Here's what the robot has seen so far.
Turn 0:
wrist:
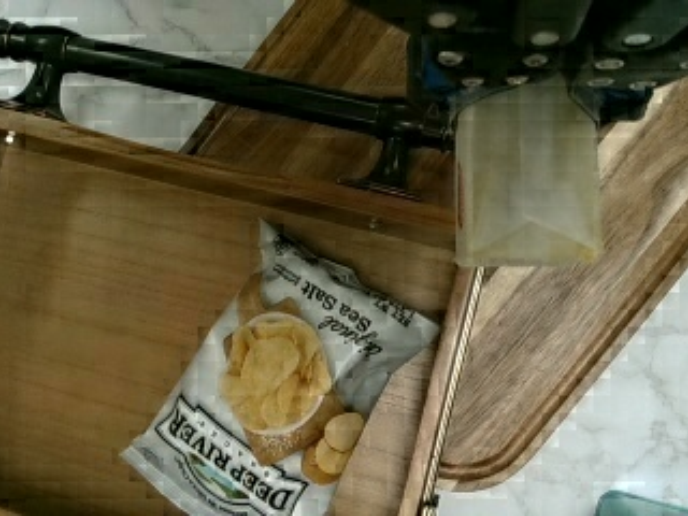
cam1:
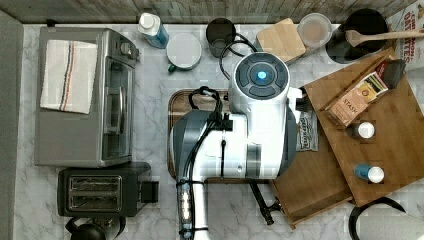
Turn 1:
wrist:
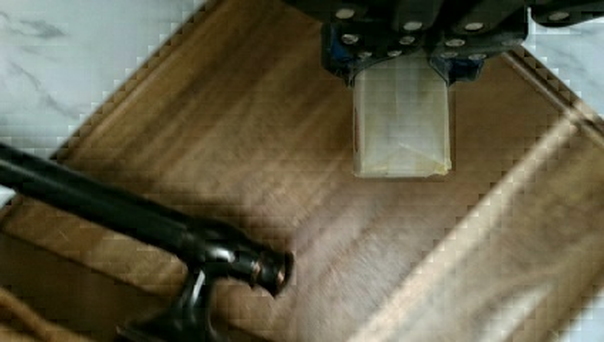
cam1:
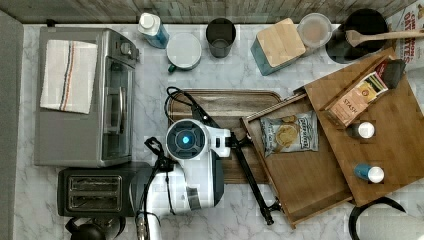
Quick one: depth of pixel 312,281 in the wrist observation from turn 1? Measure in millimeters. ~286mm.
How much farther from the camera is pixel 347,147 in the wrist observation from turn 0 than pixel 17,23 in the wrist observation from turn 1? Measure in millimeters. 105mm.
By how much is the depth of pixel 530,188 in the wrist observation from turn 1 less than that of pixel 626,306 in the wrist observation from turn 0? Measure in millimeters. 124mm.
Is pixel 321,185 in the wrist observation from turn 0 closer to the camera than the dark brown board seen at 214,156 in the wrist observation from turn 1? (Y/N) N.
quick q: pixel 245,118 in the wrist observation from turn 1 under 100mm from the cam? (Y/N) N.
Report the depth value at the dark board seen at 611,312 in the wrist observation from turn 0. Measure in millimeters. ~411mm.
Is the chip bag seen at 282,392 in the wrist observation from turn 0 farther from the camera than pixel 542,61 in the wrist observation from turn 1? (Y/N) Y.
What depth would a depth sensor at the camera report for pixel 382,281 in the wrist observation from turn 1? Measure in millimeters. ~283mm.
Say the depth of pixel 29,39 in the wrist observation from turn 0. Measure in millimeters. ~429mm.
